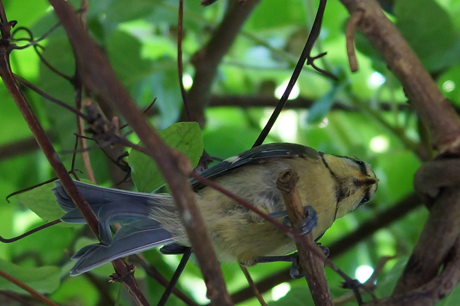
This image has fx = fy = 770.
**Question:** check: width of the bird at x=224, y=213 < 0.8 inches?
**Answer:** No.

**Question:** From the image, estimate how long the bird at x=224, y=213 really is.
**Answer:** ~4 inches.

